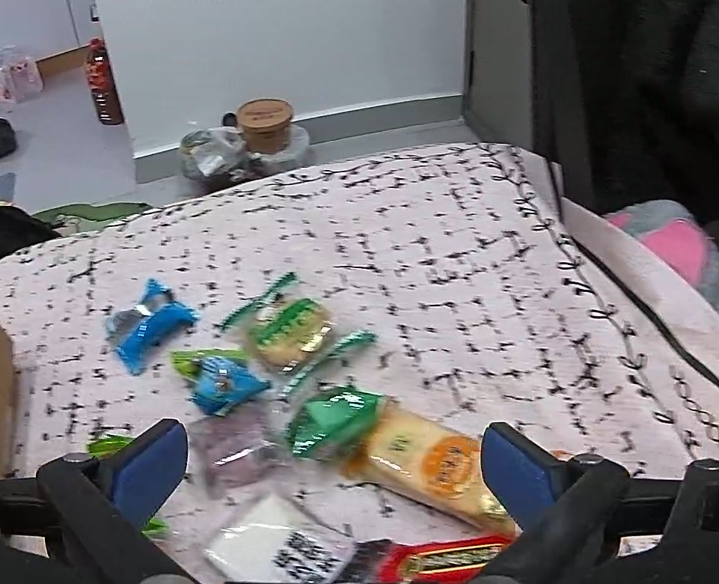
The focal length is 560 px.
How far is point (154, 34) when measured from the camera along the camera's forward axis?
3.893 feet

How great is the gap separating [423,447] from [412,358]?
6.6 centimetres

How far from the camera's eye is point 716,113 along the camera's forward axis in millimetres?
274

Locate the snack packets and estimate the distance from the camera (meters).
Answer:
[224, 385], 0.299 meters

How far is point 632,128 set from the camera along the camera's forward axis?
1.165 ft

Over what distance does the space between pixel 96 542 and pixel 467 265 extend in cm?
34.4

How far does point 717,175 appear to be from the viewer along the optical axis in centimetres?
32.2

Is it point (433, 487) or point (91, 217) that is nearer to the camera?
point (433, 487)

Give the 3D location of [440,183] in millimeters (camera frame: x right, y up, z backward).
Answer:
(65, 88, -442)

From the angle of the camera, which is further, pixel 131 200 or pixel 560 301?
pixel 131 200

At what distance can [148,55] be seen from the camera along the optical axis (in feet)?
3.99

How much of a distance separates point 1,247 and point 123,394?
0.90m

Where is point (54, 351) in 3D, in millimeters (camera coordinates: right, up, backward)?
(-220, -43, -360)

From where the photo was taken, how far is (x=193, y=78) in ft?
4.24

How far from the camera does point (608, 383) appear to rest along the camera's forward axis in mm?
282

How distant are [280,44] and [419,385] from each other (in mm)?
1214

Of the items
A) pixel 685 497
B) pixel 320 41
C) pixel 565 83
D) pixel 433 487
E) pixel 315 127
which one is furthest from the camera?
pixel 315 127

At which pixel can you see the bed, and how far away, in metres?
(467, 265), 0.384 metres

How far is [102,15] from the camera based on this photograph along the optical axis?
1.11m
